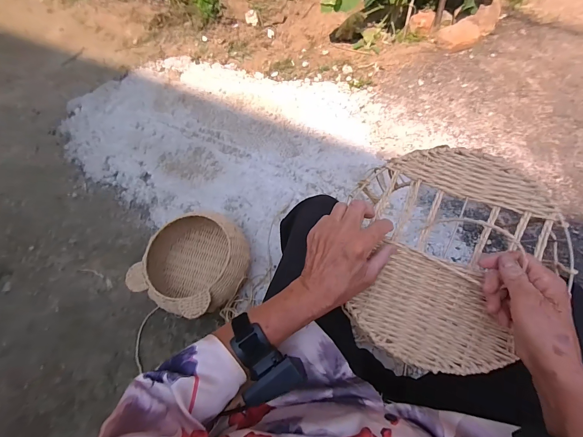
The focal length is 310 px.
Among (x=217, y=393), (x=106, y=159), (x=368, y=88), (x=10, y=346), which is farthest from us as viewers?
(x=368, y=88)

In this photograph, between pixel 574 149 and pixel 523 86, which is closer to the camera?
pixel 574 149

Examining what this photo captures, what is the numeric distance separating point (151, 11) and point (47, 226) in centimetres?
158.8

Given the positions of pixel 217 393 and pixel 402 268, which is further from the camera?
pixel 402 268

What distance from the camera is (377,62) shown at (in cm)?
148.7

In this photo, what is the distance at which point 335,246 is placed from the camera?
0.35m

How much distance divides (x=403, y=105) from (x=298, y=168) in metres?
0.58

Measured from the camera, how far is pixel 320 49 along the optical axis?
1.59 m

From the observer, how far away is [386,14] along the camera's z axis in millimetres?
1548

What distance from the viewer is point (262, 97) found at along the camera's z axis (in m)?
1.42

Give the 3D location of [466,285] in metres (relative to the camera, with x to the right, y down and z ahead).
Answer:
(0.221, 0.084, 0.376)

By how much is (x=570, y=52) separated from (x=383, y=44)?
95.4cm

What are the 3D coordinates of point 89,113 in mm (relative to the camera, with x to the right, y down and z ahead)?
(-888, -462, 1398)

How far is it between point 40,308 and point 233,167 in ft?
2.46

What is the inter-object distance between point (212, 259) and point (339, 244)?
2.341 feet

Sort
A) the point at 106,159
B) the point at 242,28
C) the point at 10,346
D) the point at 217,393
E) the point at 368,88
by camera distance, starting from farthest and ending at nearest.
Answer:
the point at 242,28 → the point at 368,88 → the point at 106,159 → the point at 10,346 → the point at 217,393

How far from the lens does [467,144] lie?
122.4cm

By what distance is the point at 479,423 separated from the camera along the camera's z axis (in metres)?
0.36

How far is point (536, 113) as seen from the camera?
50.64 inches

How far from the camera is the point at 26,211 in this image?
49.03 inches

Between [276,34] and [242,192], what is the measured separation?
1.08m

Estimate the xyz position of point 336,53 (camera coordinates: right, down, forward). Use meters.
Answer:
(0.232, -0.841, 1.549)

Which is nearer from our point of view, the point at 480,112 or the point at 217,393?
the point at 217,393
